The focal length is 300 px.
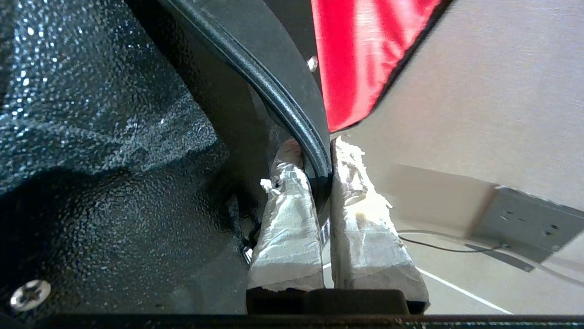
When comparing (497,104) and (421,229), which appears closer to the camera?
(497,104)

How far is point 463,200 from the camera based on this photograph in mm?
407

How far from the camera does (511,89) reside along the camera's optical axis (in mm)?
263

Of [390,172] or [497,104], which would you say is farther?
[390,172]

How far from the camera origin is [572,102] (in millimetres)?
245

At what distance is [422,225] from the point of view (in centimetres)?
51.0

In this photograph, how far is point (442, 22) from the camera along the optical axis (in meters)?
0.25

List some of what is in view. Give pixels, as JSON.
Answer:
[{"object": "case", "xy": [282, 100]}]

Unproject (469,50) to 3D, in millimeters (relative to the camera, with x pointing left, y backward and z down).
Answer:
(-156, -257, -100)

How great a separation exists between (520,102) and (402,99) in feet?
0.36

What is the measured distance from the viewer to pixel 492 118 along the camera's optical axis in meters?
0.29

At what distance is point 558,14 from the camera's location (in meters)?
0.21

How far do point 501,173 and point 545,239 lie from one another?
0.434ft

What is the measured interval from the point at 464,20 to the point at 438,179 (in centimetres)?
22.1

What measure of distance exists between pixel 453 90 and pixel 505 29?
70mm

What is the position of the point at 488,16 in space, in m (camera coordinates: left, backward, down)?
(-0.155, -0.231, -0.117)

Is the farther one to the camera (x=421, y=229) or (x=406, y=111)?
(x=421, y=229)

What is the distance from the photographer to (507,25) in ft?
0.75
